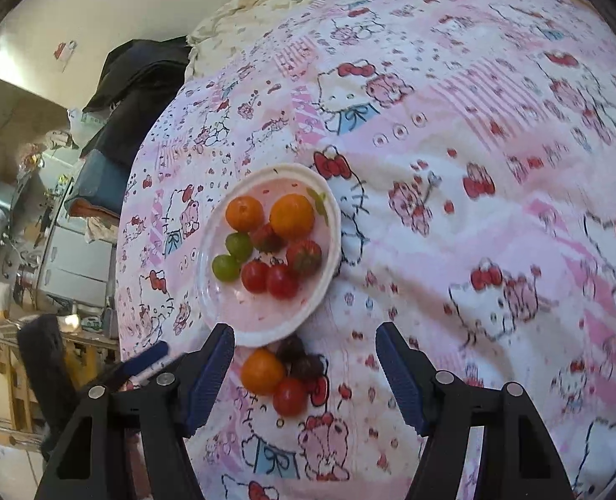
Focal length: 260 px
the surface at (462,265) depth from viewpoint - 15.3 cm
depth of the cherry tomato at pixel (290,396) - 18.7 cm
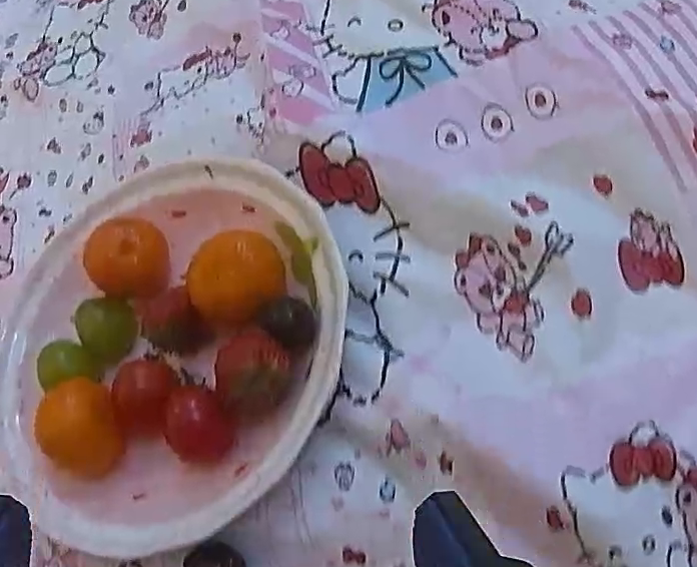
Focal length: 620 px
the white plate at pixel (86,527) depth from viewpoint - 23.2 cm
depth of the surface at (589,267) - 22.1 cm
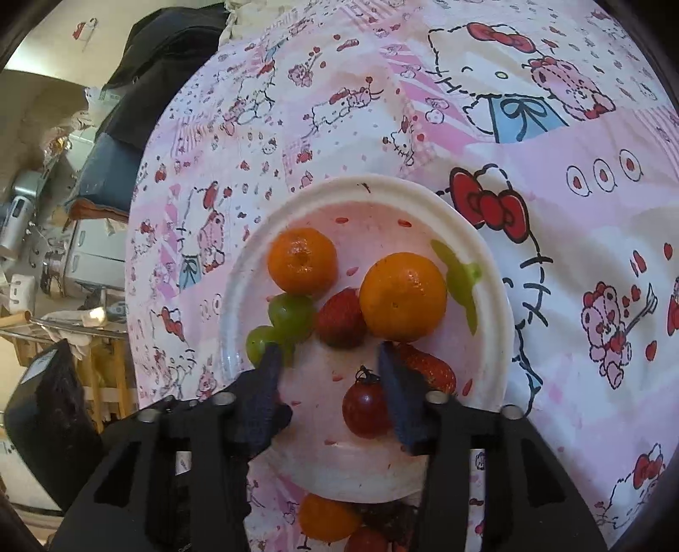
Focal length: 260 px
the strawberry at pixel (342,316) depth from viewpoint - 13.8 cm
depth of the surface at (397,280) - 11.3 cm
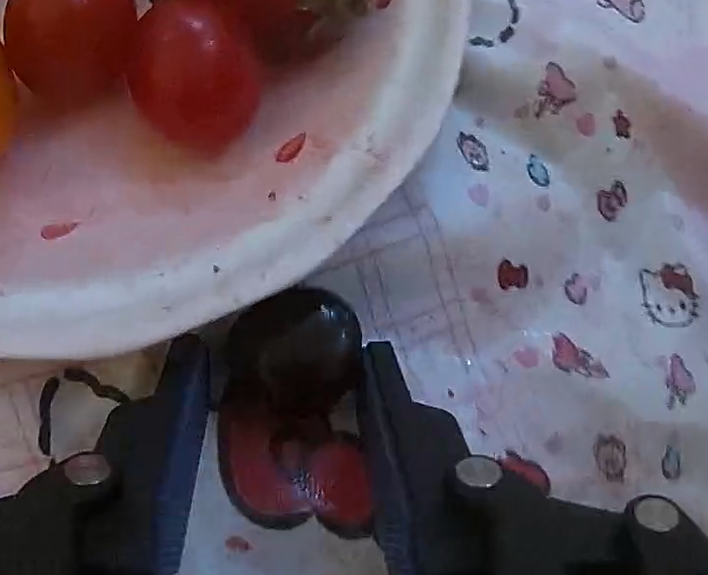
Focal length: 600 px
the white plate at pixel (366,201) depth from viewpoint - 11.2 cm
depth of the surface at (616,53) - 13.8 cm
